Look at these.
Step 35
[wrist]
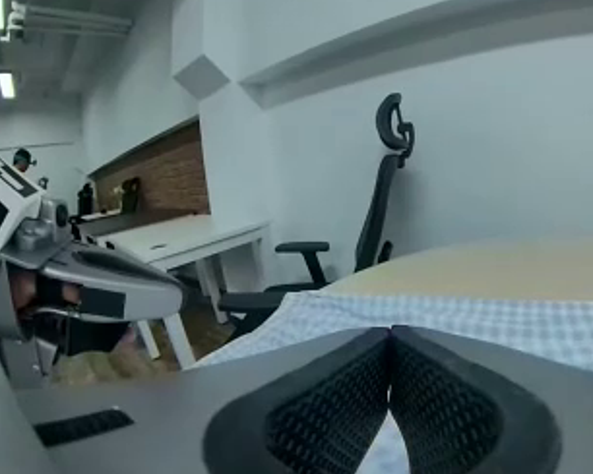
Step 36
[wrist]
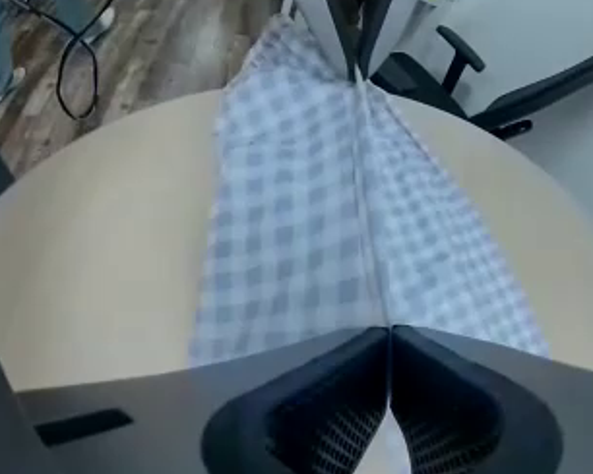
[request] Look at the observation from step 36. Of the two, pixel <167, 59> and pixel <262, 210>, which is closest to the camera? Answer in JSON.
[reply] {"answer": "pixel <262, 210>"}
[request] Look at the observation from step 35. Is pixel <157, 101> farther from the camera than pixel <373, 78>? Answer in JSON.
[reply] {"answer": true}
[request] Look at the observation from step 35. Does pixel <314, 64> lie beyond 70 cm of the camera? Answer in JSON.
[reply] {"answer": true}
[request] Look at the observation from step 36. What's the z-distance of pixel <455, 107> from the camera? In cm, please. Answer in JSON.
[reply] {"answer_cm": 90}
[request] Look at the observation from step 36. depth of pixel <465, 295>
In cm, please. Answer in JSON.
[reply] {"answer_cm": 24}
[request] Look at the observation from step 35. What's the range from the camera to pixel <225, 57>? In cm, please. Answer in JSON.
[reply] {"answer_cm": 141}
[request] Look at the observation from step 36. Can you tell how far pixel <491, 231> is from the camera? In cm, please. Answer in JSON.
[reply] {"answer_cm": 30}
